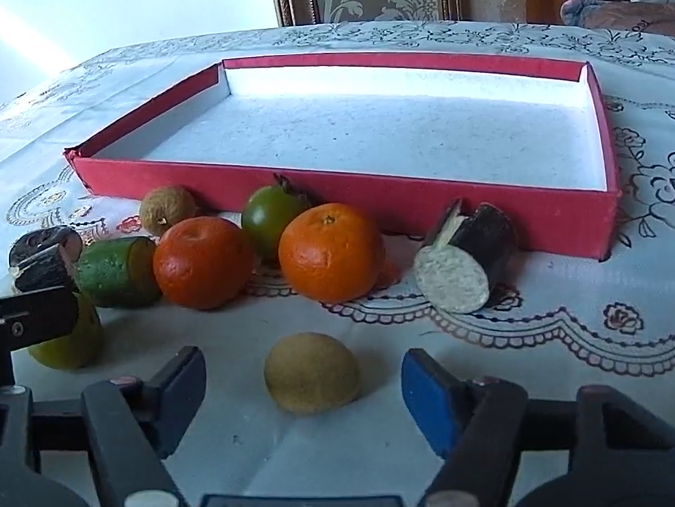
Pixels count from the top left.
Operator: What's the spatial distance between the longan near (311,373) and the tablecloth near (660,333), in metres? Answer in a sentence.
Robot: Going straight from the longan near (311,373) to the tablecloth near (660,333) covers 0.136 m.
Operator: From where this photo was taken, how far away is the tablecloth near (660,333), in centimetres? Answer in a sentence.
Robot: In this image, the depth of the tablecloth near (660,333) is roughly 16.0 cm.
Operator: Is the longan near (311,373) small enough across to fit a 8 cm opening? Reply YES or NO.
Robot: YES
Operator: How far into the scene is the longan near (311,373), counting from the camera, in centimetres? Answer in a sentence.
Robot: The distance from the camera to the longan near (311,373) is 15.8 cm.
